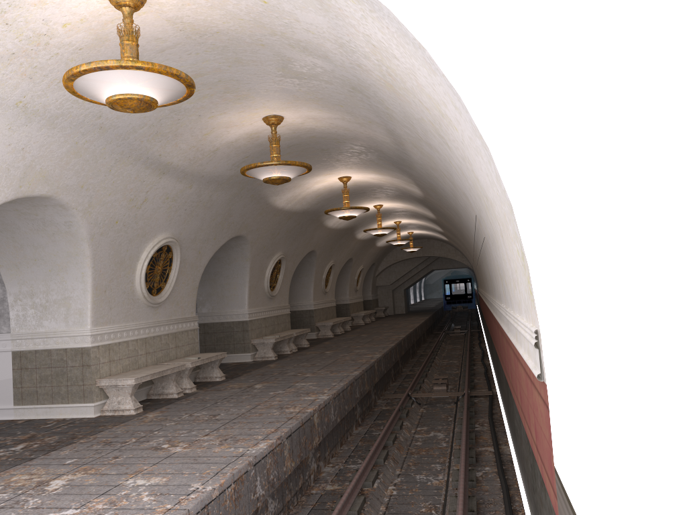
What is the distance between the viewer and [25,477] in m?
5.44

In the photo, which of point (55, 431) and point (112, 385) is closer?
point (55, 431)

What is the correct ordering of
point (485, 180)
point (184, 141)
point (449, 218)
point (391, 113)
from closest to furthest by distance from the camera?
point (485, 180) → point (391, 113) → point (184, 141) → point (449, 218)

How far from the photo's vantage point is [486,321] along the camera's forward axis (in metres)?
16.4

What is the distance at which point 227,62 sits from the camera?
6.30m

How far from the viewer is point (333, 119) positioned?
8.30 m

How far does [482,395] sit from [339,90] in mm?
8766

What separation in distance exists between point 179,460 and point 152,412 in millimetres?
2844

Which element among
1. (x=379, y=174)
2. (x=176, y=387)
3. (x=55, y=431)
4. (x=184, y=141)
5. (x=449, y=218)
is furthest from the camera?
(x=449, y=218)

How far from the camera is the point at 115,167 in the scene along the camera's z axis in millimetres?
7641

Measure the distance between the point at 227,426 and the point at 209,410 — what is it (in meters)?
1.26

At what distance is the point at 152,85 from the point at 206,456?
3455 mm

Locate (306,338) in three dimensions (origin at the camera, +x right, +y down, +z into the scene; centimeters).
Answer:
(-123, 272, 2004)

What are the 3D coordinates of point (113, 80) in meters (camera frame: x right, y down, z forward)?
(-1.73, -1.33, 4.47)

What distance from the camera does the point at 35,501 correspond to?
4.73 metres

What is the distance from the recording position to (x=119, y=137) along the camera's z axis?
721 cm

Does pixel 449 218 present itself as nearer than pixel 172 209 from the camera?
No

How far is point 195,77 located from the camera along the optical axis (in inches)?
261

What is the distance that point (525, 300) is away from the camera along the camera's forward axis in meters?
3.48

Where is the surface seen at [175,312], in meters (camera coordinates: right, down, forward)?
(-3.04, 1.00, 10.75)

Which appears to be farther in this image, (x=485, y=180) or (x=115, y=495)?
(x=115, y=495)

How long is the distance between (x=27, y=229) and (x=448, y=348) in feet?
63.1

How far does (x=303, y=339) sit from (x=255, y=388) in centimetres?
720
